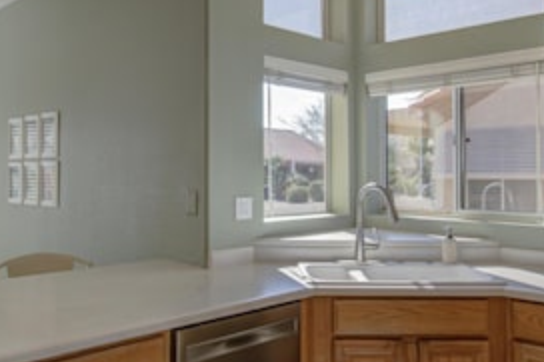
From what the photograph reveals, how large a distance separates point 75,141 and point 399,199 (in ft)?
6.99

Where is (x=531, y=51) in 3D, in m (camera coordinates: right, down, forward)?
(1.32, -0.67, 2.88)

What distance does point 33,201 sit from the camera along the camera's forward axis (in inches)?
164

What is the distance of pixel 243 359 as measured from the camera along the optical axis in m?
2.11

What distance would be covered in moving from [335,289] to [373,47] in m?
1.78

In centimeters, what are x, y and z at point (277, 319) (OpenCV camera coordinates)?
(2, 53, 225)

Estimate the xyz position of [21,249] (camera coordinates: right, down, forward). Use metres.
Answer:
(-1.91, 0.51, 4.33)

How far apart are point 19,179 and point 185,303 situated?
289cm

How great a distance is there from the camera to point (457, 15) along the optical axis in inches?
127

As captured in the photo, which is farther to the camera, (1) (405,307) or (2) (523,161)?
(2) (523,161)

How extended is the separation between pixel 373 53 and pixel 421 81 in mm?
398

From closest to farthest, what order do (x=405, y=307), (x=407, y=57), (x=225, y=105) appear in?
1. (x=405, y=307)
2. (x=225, y=105)
3. (x=407, y=57)

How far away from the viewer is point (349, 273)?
2.70 metres

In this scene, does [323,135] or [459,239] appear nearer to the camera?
[459,239]

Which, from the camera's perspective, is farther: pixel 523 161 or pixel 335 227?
pixel 335 227

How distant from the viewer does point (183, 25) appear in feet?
9.47

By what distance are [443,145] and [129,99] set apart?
6.07 ft

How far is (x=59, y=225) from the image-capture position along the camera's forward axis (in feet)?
12.8

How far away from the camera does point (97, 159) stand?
3.55 metres

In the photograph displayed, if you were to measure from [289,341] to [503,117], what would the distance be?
1.73 meters

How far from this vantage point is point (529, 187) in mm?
2997

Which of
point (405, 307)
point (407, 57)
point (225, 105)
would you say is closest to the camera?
point (405, 307)

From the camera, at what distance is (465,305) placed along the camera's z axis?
93.7 inches
